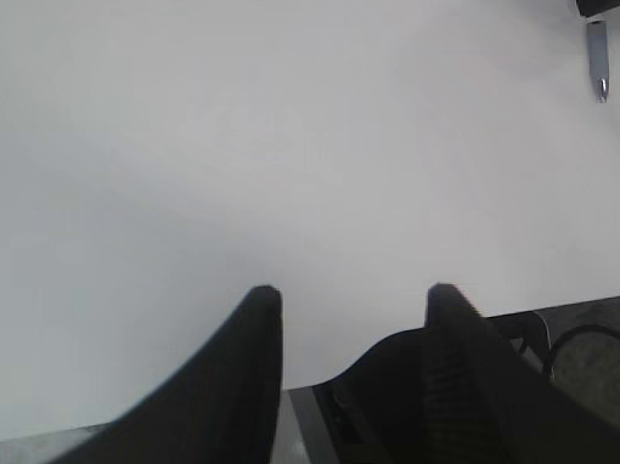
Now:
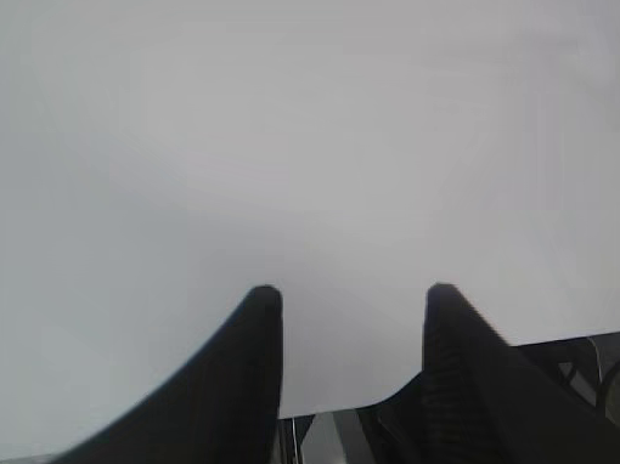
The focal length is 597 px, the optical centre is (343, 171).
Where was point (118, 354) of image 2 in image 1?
[57, 340]
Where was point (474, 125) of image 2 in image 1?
[421, 104]
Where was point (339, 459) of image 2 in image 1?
[295, 439]
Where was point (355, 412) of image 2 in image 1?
[311, 389]
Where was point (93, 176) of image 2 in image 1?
[25, 157]
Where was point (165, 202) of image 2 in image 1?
[104, 183]
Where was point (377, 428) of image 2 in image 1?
[332, 404]
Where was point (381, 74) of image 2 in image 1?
[327, 52]
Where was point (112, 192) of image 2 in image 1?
[47, 173]
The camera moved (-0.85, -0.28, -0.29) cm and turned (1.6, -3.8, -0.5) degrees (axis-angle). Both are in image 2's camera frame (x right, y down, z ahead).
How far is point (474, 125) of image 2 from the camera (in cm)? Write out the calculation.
Match in image 1: (421, 104)
Lens distortion: small
Without the rotation = (421, 104) rotated by (-1.6, 3.8, 0.5) degrees = (462, 121)
Parallax in x = 462 - 474 = -12 px
Pixels from centre = 462 - 343 = 119 px
Depth = (focal length * move right - pixels from centre * move ahead) / parallax = (597 * (-0.85) - 119 * (-0.29)) / (-12) = (-507.45 - (-34.51)) / (-12) = -472.94 / (-12) = 39.4 cm
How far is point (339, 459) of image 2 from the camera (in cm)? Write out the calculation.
Match in image 1: (295, 439)
Lens distortion: small
Without the rotation = (295, 439) rotated by (-1.6, 3.8, 0.5) degrees = (332, 458)
Parallax in x = 332 - 339 = -7 px, too small to triangulate
Depth: about 80.8 cm
